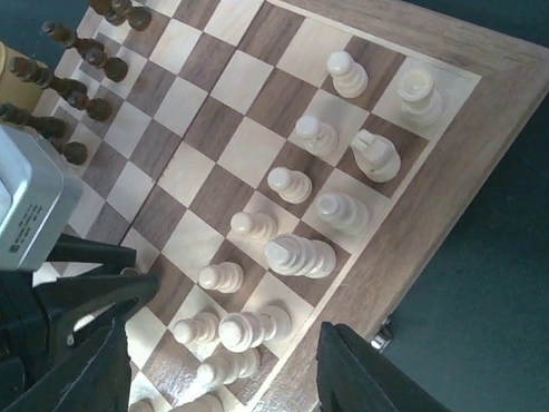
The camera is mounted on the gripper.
How far is the board @ 228,61 from the tool's pointing line, up or down, in the wrist camera image?
=> 3.2 centimetres up
what sideways move puts the gripper in line with the board @ 228,61?
=> 0.4 centimetres right
how far ahead along the gripper direction is the board @ 228,61
=> 18.9 centimetres
